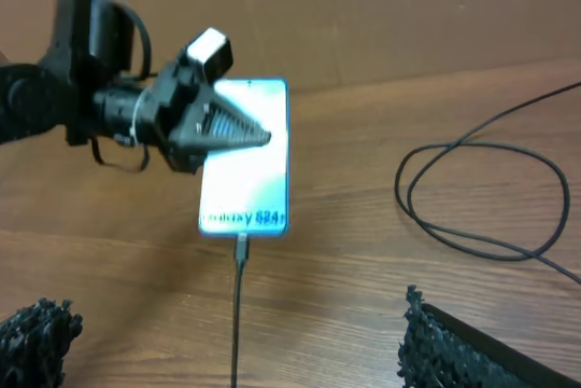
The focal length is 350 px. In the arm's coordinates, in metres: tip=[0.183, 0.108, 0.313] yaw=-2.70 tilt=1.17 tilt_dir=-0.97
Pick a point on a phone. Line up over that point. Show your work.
Phone: pixel (245, 184)
Going straight down, the gripper lands: below the picture
Gap right in the picture ≈ -0.038 m
Gap up in the picture ≈ 0.156 m
Picture right, in the arm's axes = (cos(yaw), sin(yaw)) = (cos(-2.70), sin(-2.70)) = (-0.904, -0.427)
Picture up, in the arm's axes = (-sin(yaw), cos(yaw)) = (0.427, -0.904)
Move = gap right * picture right + gap up * picture up = -0.038 * (-0.904, -0.427) + 0.156 * (0.427, -0.904) = (0.101, -0.125) m
Goal = tip + move = (0.183, 0.108) + (0.101, -0.125) = (0.284, -0.017) m
Distance to move = sqrt(0.101^2 + (-0.125)^2) = 0.161 m
Already lined up (within 0.02 m)? 0.161 >= 0.02, so no
